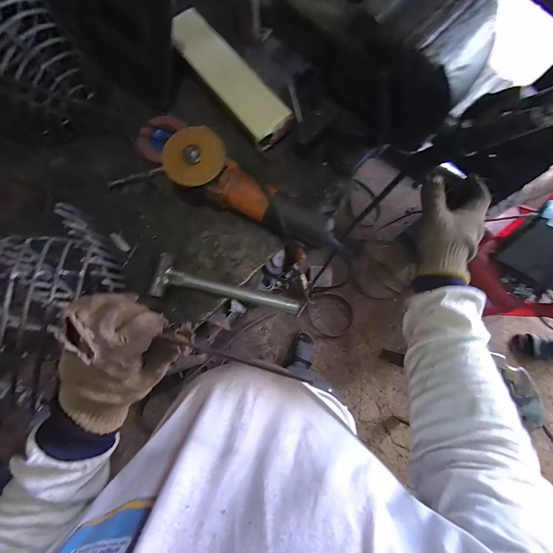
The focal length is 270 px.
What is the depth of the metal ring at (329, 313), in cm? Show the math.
Edges: (307, 314), (353, 314)
Actual span parallel to the image plane ≈ 22.9 cm
Span in pixels = 353 - 307 = 46 px
Distance = focal length · actual span / span in pixels = 270 · 22.9 / 46 = 134.4 cm
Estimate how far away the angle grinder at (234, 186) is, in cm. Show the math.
Edges: (139, 137), (340, 245)
Actual span parallel to the image plane ≈ 37.1 cm
Span in pixels = √((340 - 139)² + (245 - 137)²) = 228 px
Distance = focal length · actual span / span in pixels = 270 · 37.1 / 228 = 43.9 cm
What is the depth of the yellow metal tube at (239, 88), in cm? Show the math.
Edges: (178, 14), (281, 137)
Actual span parallel to the image plane ≈ 29.5 cm
Span in pixels = √((281 - 178)² + (137 - 14)²) = 160 px
Distance = focal length · actual span / span in pixels = 270 · 29.5 / 160 = 49.8 cm
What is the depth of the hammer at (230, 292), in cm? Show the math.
Edges: (157, 267), (297, 313)
Actual span parallel to the image plane ≈ 24.3 cm
Span in pixels = √((297 - 157)² + (313 - 267)²) = 147 px
Distance = focal length · actual span / span in pixels = 270 · 24.3 / 147 = 44.6 cm
